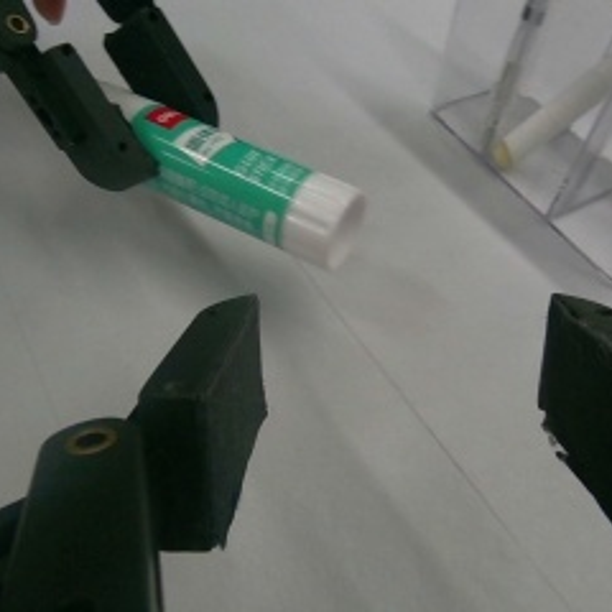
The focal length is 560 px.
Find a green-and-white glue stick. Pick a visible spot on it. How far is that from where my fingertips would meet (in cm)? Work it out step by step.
Where the fingertips would meet: pixel (396, 347), depth ~ 11.2 cm
Green-and-white glue stick: pixel (258, 192), depth ~ 15.1 cm
Forward = object depth - fingertip depth = 15.1 - 11.2 = 3.9 cm
Right of the fingertips ~ -3.4 cm
Down from the fingertips ~ -3.9 cm
Total distance = sqrt(forward**2 + right**2 + down**2) = sqrt(3.9**2 + (-3.4)**2 + (-3.9)**2) = 6.5 cm
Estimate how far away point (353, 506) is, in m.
0.155
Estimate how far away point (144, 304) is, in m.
0.187
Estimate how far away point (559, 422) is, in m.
0.093
